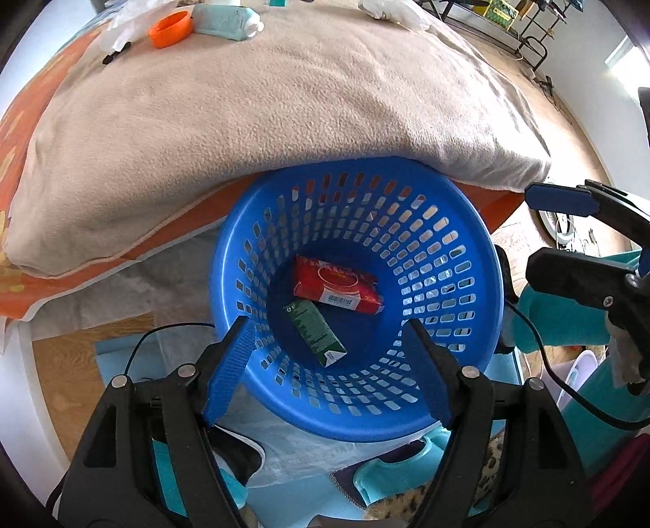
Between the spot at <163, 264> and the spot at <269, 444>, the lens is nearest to the spot at <269, 444>.
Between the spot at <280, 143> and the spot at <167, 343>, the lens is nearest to the spot at <280, 143>.
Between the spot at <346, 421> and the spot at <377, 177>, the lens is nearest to the spot at <346, 421>.
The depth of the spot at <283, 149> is 139mm.
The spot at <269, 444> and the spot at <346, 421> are 295mm apart.
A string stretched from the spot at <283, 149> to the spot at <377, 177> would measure 135mm.
